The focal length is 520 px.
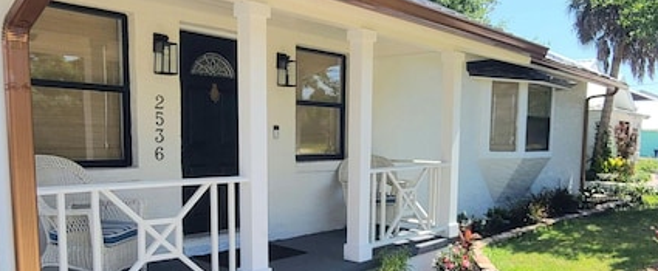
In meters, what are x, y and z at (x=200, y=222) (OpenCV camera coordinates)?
(-1.31, 0.90, 5.47)

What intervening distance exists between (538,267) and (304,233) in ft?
9.09

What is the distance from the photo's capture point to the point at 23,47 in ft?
9.44

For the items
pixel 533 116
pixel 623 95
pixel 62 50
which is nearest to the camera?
pixel 62 50

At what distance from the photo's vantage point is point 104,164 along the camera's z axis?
4687mm

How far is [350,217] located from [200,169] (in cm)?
164

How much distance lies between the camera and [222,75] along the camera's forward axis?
550 cm

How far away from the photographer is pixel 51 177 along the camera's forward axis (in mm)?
4054

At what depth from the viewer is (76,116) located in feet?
14.9

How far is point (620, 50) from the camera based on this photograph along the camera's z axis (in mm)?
18791

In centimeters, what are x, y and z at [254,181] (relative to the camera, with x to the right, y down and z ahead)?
(-54, 35, 392)

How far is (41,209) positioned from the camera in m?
3.65

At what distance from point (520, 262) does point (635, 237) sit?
2.57 meters

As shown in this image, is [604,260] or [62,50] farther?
[604,260]

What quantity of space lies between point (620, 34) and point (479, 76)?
14.1 m

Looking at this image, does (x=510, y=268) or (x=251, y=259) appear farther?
(x=510, y=268)

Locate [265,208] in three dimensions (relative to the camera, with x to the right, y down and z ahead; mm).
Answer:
(-477, 556, 4011)

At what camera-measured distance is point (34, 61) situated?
435 centimetres

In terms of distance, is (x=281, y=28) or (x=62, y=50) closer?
(x=62, y=50)

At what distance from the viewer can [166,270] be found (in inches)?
176

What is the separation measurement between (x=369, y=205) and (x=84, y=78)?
2.70 metres

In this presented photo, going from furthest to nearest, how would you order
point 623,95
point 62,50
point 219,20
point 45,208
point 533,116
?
point 623,95 > point 533,116 > point 219,20 > point 62,50 > point 45,208

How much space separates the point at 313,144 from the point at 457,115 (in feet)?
5.78
